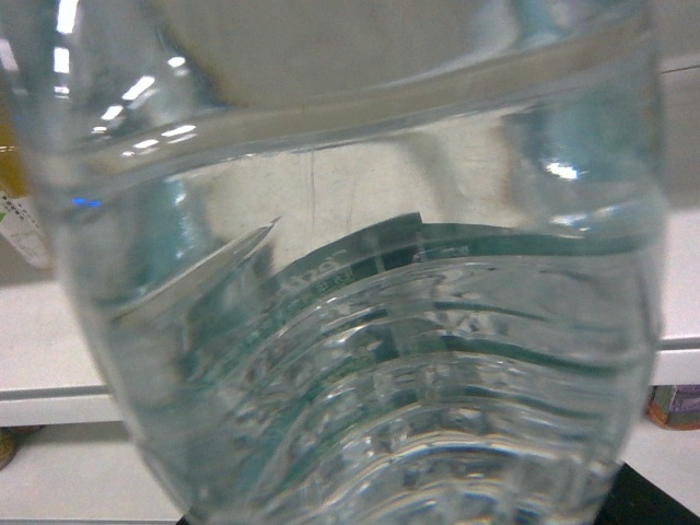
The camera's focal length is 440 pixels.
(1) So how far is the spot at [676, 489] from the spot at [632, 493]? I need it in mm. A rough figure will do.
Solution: About 515 mm, straight-line.
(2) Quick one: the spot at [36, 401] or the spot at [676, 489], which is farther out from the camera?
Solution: The farther one is the spot at [676, 489].
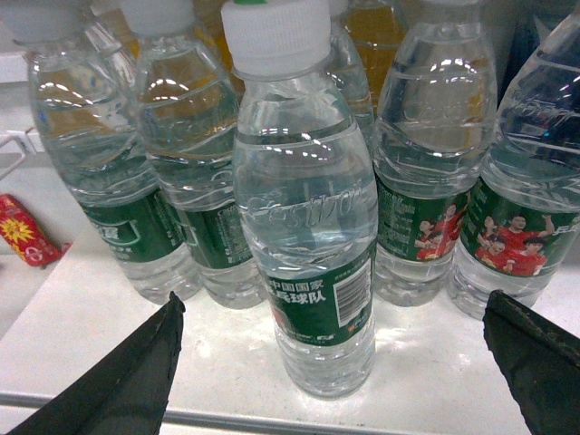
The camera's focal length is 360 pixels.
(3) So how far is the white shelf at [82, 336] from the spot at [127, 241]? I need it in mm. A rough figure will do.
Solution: About 119 mm, straight-line.
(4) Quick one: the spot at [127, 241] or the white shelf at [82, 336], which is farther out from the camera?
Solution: The farther one is the white shelf at [82, 336].
